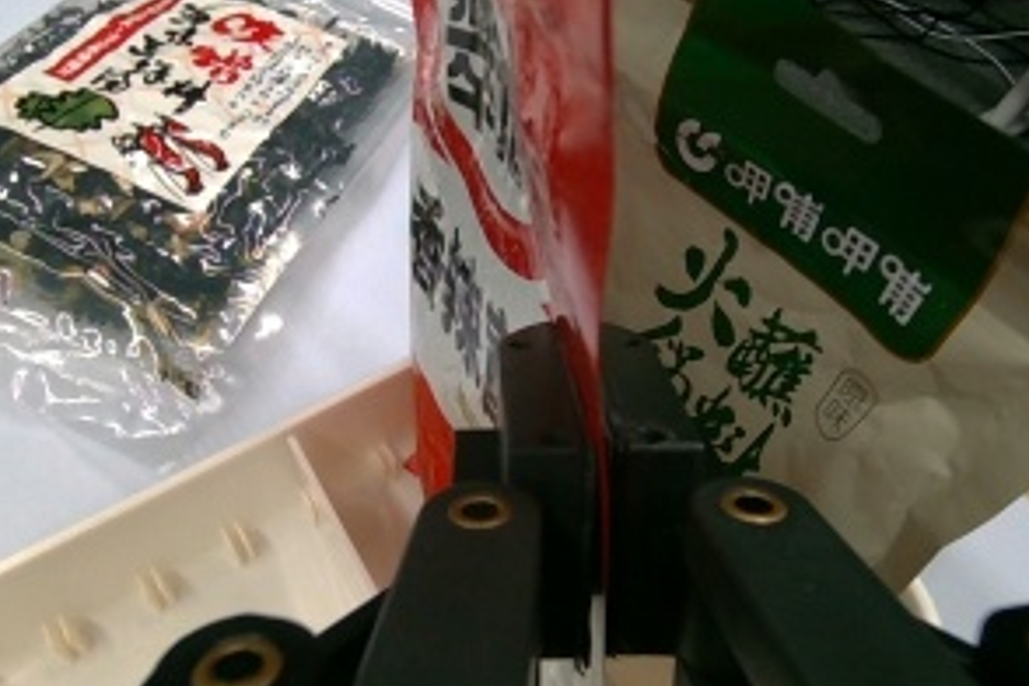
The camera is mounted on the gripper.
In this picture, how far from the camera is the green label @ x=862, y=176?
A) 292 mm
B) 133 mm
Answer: B)
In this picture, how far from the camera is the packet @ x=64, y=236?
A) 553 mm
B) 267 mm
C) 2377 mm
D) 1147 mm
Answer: B)
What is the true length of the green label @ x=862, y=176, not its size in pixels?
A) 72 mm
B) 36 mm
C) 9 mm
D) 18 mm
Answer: A)
